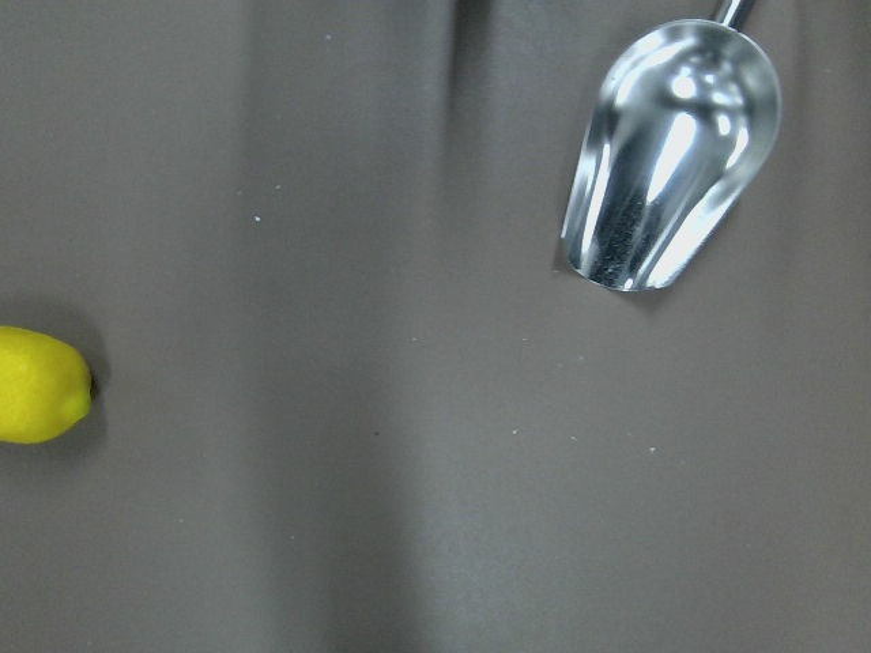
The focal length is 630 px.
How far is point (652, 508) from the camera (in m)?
0.379
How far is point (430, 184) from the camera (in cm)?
38.0
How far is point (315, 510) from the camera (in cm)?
38.4
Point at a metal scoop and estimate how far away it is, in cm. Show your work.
Pixel: (685, 123)
Edge pixels: (594, 116), (756, 170)
Size in pixels = √((756 - 594)² + (170 - 116)²) = 171 px
True size ≈ 9.6 cm
Depth = focal length × true size / size in pixels = 630 × 9.6 / 171 = 35.4 cm
